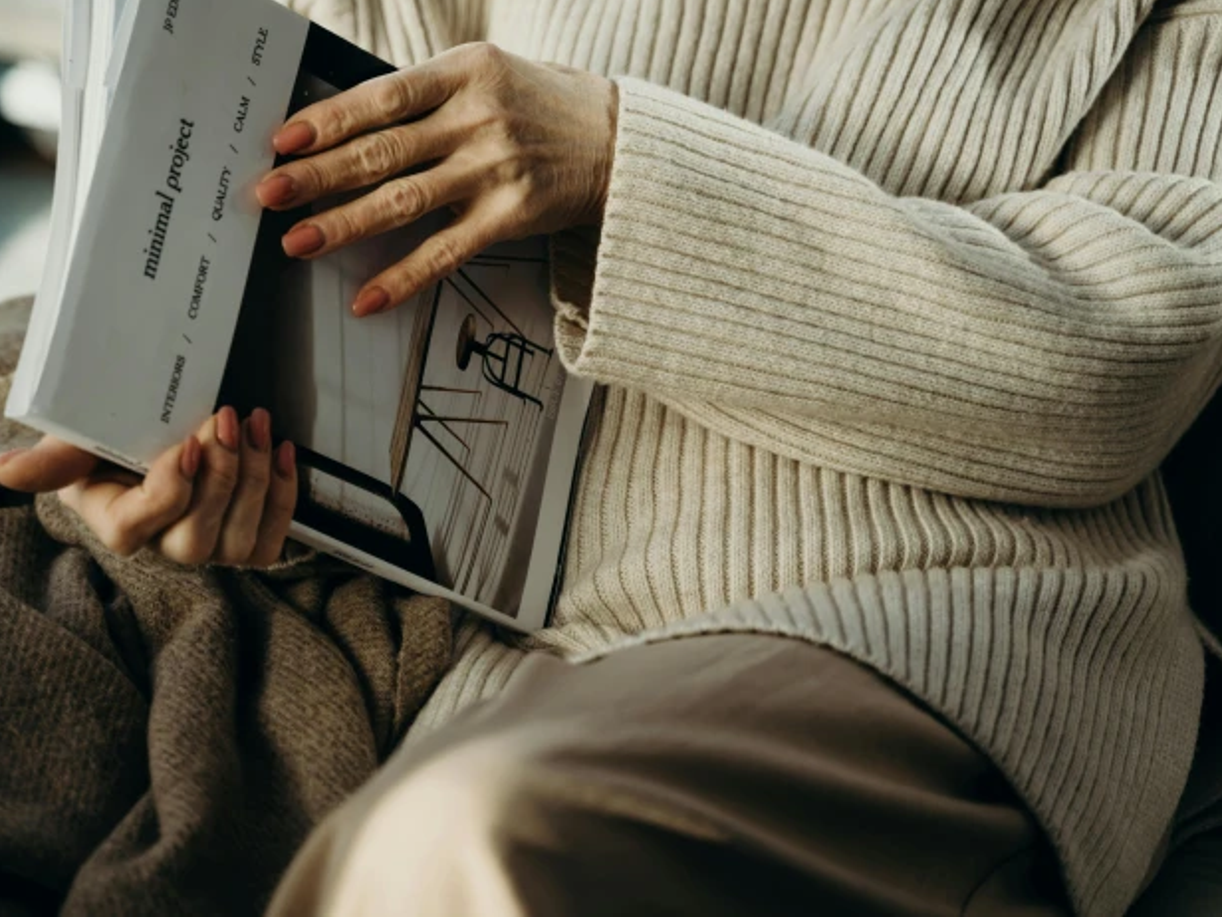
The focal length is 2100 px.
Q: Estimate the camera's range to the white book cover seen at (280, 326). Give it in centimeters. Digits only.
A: 89.8
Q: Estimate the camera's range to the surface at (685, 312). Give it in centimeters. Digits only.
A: 94.1
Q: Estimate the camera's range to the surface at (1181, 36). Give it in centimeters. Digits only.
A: 104.1
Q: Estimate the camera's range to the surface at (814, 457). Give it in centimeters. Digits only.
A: 99.1
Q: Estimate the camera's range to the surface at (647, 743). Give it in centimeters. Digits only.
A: 77.0
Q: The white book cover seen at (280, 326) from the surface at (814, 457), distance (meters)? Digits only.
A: 0.267
